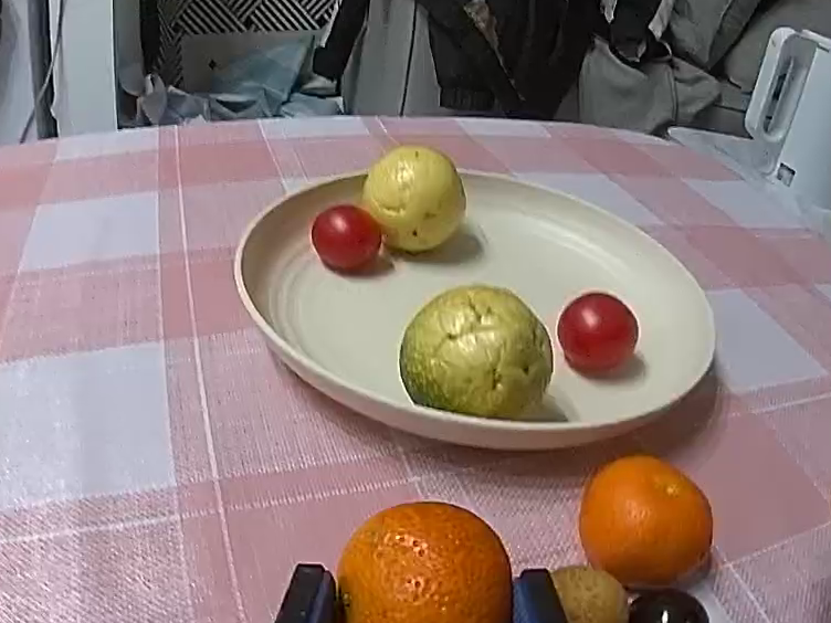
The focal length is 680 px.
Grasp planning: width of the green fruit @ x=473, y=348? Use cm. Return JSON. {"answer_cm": 4.6}
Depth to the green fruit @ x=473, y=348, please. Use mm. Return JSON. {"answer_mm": 196}
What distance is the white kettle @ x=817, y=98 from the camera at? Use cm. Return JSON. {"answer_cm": 70.3}
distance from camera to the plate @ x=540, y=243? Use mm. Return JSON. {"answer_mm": 334}
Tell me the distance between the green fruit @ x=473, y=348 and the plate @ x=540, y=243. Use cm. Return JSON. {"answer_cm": 16.0}
